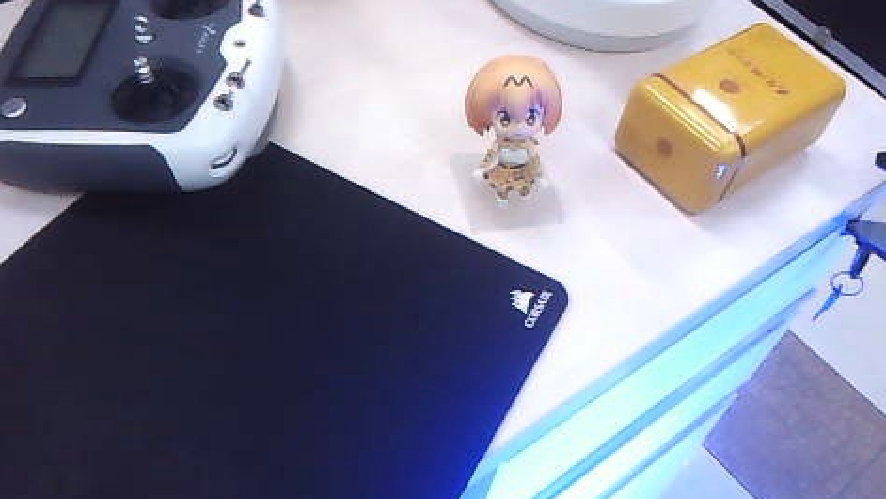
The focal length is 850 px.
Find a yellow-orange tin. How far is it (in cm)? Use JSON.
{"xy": [719, 117], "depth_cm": 53.3}
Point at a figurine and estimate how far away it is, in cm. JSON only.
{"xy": [514, 98], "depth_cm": 47.0}
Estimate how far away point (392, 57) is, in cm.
61.3
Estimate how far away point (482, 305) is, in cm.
48.6
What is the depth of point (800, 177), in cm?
60.4
